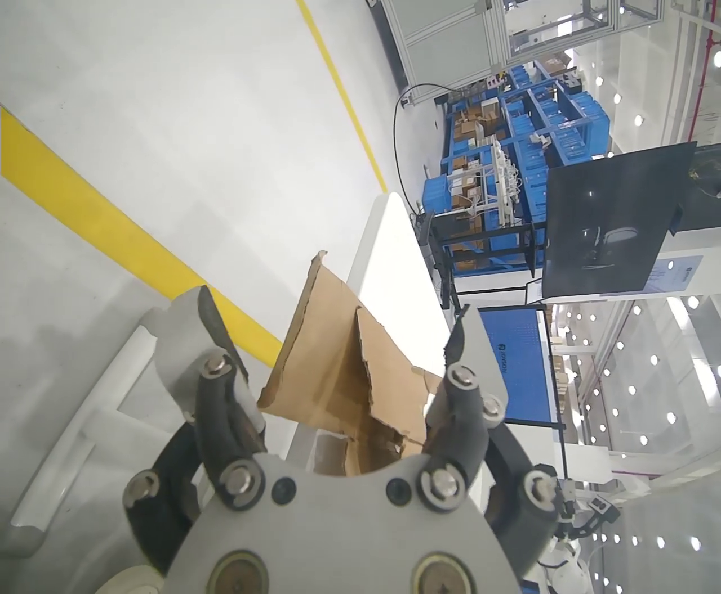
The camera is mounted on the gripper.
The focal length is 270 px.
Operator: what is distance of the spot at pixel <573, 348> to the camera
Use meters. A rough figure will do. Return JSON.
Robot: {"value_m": 4.56}
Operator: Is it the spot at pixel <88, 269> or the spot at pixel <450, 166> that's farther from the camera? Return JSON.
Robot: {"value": "spot at pixel <450, 166>"}
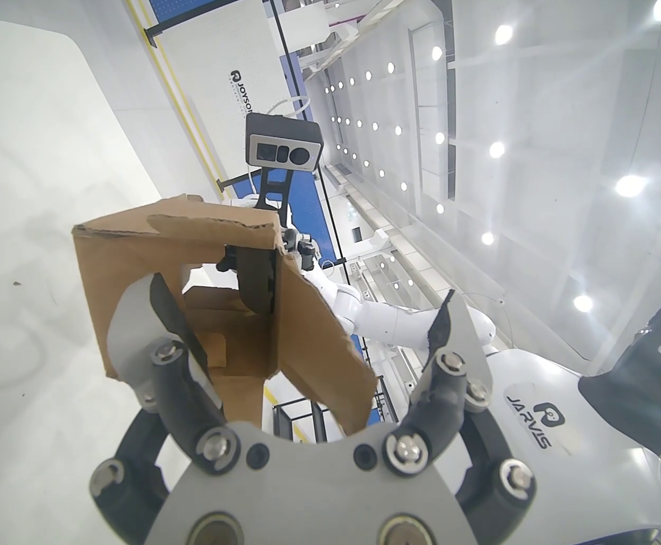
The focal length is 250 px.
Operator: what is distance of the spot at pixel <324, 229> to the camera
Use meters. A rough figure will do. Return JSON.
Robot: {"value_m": 3.22}
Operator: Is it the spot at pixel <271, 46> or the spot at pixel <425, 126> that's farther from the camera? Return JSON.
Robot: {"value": "spot at pixel <425, 126>"}
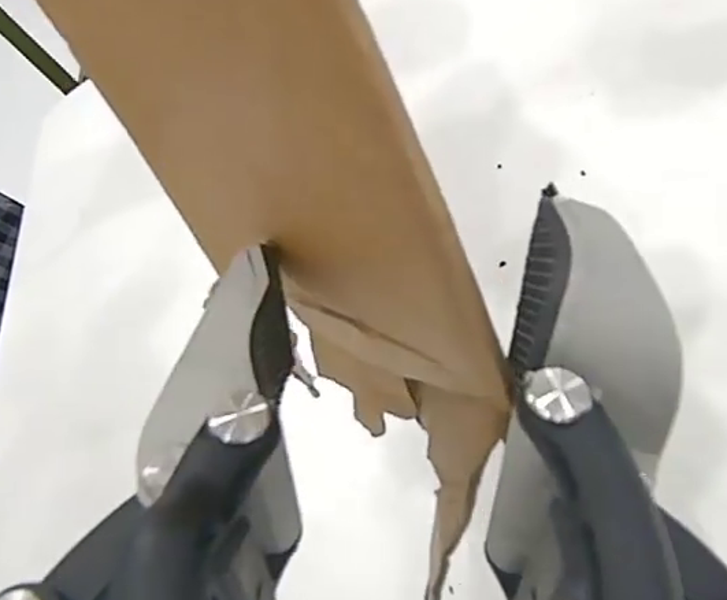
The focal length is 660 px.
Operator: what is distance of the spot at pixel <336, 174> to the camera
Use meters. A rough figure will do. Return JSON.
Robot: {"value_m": 0.11}
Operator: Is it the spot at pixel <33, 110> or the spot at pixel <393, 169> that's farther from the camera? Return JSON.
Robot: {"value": "spot at pixel <33, 110>"}
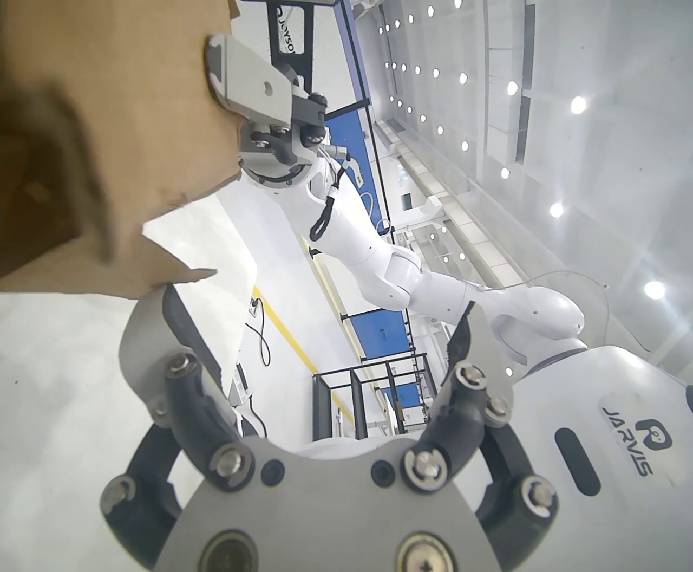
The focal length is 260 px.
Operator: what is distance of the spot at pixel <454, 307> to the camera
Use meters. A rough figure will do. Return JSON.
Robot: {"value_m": 0.47}
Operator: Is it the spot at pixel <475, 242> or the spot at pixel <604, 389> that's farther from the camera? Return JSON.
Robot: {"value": "spot at pixel <475, 242>"}
